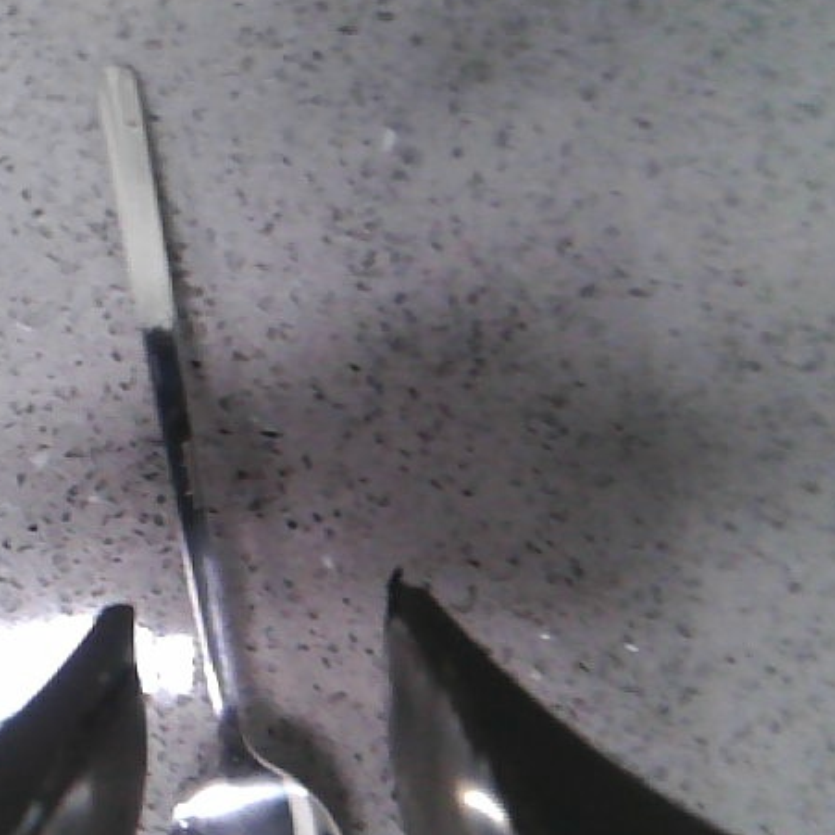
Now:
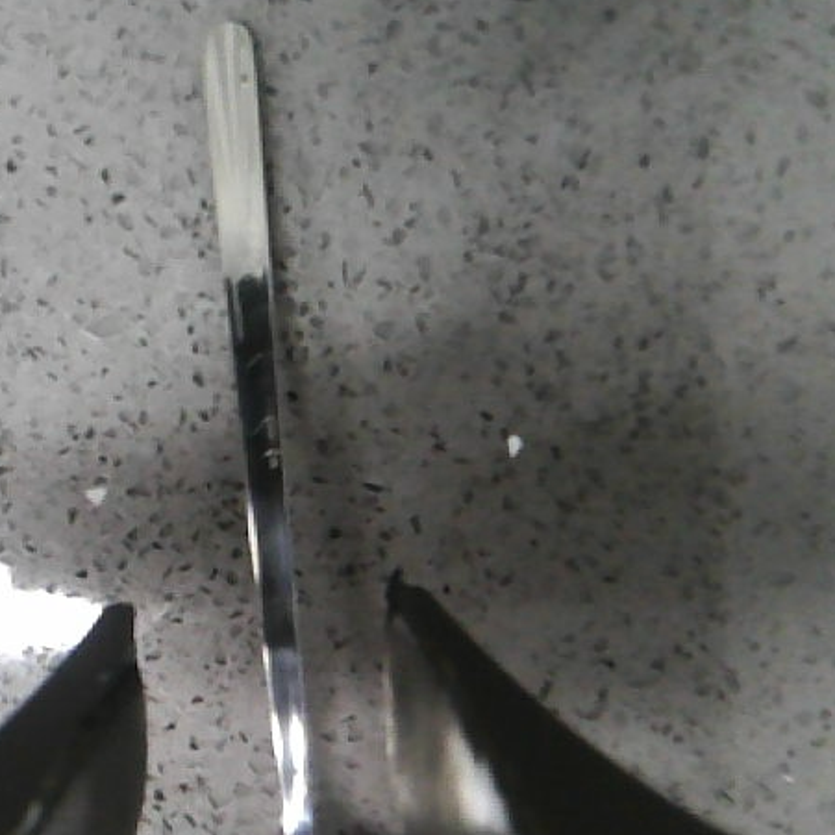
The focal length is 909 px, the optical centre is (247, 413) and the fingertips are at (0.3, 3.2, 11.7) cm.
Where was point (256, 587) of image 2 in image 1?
[180, 528]
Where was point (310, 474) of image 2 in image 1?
[216, 427]
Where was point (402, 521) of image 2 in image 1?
[296, 459]
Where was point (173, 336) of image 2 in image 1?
[92, 322]
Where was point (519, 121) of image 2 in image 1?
[355, 128]
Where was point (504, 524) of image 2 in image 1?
[378, 455]
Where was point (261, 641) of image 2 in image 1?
[189, 576]
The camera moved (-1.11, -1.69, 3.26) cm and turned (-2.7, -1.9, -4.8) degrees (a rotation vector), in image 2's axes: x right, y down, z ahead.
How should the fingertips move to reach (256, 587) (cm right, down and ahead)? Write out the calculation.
Match in image 1: (180, 528)
Lens distortion: small
With the camera's turn undone = (180, 528) rotated by (2.7, 1.9, 4.8) degrees = (203, 480)
Shift in y = 480 − 587 = -107 px
Pixels from centre = 480 − 413 = 67 px
Depth = (focal length × move down − pixels from centre × move ahead) / shift = (909 × (-1.69) − 67 × 3.26) / (-107) = (-1536.21 − 218.42) / (-107) = -1754.63 / (-107) = 16.4 cm
Right of the camera = (x − centre x) × depth / focal length = (256 − 247) × 16.4 / 909 = 0.2 cm
Down from the camera = (y − centre y) × depth / focal length = (587 − 413) × 16.4 / 909 = 3.1 cm
From the fingertips = (right, down, depth) − fingertips = (0.2, 3.1, 16.4) − (0.3, 3.2, 11.7) = (-0.1, -0.1, 4.7) cm
Between the fingers? no
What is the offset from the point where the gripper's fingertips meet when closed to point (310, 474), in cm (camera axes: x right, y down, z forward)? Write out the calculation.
Match in image 1: (216, 427)
Lens distortion: small
With the camera's turn undone = (216, 427) rotated by (2.7, 1.9, 4.8) degrees = (247, 383)
Shift in y = 383 − 474 = -91 px
Pixels from centre = 383 − 413 = -30 px
Depth = (focal length × move down − pixels from centre × move ahead) / shift = (909 × (-1.69) − (-30) × 3.26) / (-91) = (-1536.21 − (-97.8)) / (-91) = -1438.41 / (-91) = 15.8 cm
Right of the camera = (x − centre x) × depth / focal length = (310 − 247) × 15.8 / 909 = 1.1 cm
Down from the camera = (y − centre y) × depth / focal length = (474 − 413) × 15.8 / 909 = 1.1 cm
From the fingertips = (right, down, depth) − fingertips = (1.1, 1.1, 15.8) − (0.3, 3.2, 11.7) = (0.8, -2.1, 4.1) cm
Between the fingers? no
